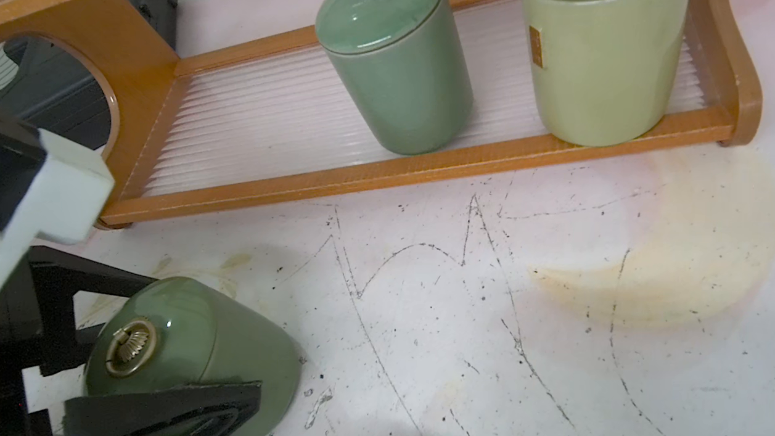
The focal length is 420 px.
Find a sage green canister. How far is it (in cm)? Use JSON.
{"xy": [388, 34], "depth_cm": 21.9}
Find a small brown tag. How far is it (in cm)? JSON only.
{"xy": [536, 34], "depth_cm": 20.9}
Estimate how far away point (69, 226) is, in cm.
14.6
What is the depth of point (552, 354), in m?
0.223
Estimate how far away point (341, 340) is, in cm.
26.3
